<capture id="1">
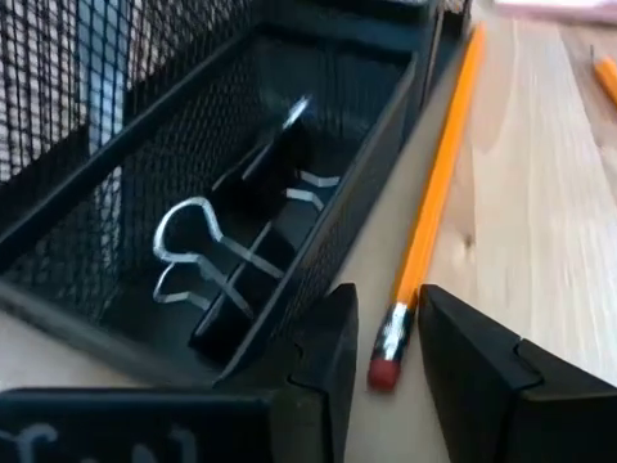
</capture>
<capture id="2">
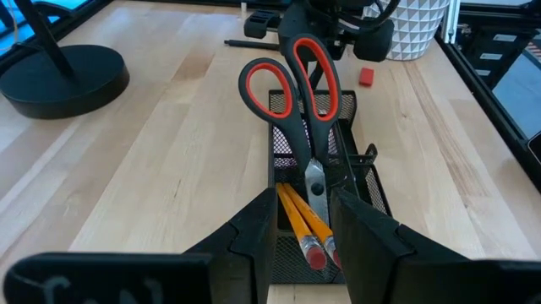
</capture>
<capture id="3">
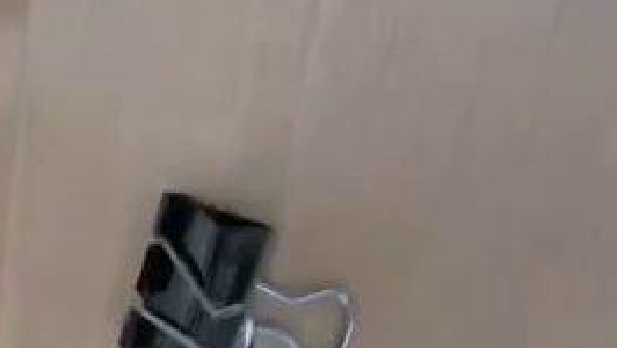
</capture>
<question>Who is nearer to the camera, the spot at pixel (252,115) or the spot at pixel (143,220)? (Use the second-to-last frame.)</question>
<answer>the spot at pixel (143,220)</answer>
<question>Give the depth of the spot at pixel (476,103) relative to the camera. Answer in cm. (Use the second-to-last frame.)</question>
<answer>Depth: 41.5 cm.</answer>
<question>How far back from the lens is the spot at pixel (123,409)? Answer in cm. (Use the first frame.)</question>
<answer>3.6 cm.</answer>
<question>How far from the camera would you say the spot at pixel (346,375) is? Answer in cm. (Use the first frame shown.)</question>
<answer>8.4 cm from the camera.</answer>
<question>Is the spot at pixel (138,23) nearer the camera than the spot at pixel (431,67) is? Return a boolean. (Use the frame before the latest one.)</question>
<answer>False</answer>
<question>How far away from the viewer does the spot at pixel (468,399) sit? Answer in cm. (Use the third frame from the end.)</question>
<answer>It's 6.9 cm away.</answer>
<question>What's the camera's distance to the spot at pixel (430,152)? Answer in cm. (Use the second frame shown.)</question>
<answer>Approximately 33.9 cm.</answer>
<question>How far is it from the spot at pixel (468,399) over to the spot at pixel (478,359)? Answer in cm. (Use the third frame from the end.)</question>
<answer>About 0.9 cm.</answer>
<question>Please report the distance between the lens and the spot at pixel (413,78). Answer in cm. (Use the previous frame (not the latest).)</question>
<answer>Its depth is about 45.4 cm.</answer>
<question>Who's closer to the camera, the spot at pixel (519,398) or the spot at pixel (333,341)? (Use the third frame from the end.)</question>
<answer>The spot at pixel (519,398) is closest.</answer>
